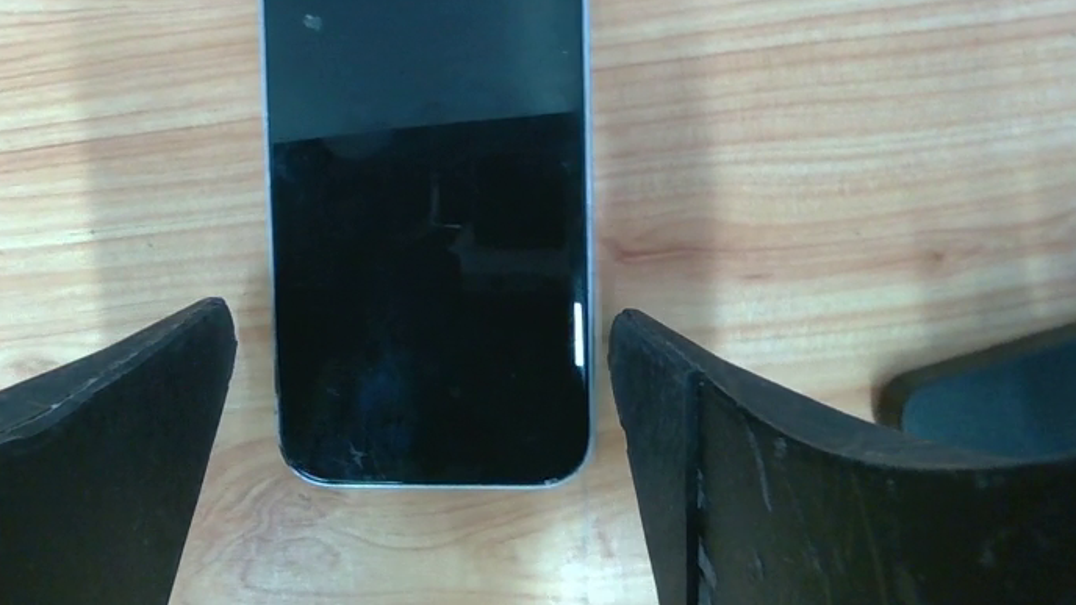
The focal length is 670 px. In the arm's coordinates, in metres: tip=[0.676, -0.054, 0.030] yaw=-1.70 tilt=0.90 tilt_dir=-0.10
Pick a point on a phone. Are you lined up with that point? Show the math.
Phone: pixel (426, 50)
Spot straight below the gripper: (418, 316)
Offset right in the picture ≈ 0.003 m
Offset up in the picture ≈ 0.058 m
Picture right, in the arm's axes = (cos(yaw), sin(yaw)) = (cos(-1.70), sin(-1.70)) = (-0.129, -0.992)
Picture up, in the arm's axes = (-sin(yaw), cos(yaw)) = (0.992, -0.129)
Move = offset right × picture right + offset up × picture up = 0.003 × (-0.129, -0.992) + 0.058 × (0.992, -0.129) = (0.057, -0.010) m
New position = tip + move = (0.676, -0.054) + (0.057, -0.010) = (0.733, -0.064) m
Distance to move = √(0.057² + (-0.010)²) = 0.058 m
Lined up (within 0.02 m)? 0.058 ≥ 0.02, so no
